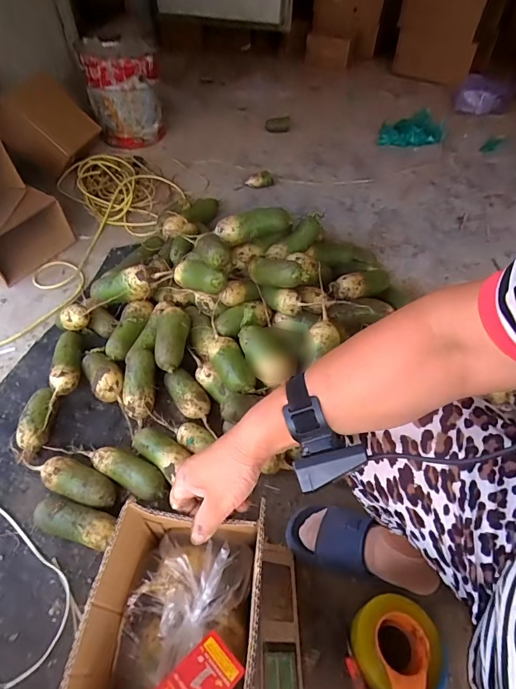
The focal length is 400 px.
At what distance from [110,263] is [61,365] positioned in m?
0.384

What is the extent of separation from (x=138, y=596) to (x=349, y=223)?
3.513ft

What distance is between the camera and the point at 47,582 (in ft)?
2.149

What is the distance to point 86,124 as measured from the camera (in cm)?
124.8

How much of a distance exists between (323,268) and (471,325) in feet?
2.034

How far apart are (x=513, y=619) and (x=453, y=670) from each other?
39.5cm

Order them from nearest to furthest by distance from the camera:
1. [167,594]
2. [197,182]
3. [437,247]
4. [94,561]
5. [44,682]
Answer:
[167,594] < [44,682] < [94,561] < [437,247] < [197,182]

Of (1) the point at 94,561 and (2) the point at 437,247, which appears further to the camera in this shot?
(2) the point at 437,247

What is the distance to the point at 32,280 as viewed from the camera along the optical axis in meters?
1.061

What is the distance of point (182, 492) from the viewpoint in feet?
1.312

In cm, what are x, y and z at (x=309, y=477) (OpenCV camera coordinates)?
(4.7, 12.2, 36.5)

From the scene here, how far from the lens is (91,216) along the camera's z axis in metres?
1.215

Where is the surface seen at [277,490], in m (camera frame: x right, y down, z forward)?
(0.038, 0.279, 0.758)

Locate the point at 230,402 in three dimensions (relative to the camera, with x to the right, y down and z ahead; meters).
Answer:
(-0.052, 0.109, 0.747)

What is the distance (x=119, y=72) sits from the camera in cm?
124.2

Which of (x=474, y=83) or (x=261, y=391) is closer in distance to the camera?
(x=261, y=391)

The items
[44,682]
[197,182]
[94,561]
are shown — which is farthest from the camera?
[197,182]

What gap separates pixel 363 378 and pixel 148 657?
371 mm

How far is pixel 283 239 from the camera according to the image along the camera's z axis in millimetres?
901

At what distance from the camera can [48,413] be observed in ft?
2.534

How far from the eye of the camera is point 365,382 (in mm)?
344

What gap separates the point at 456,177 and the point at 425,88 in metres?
0.264
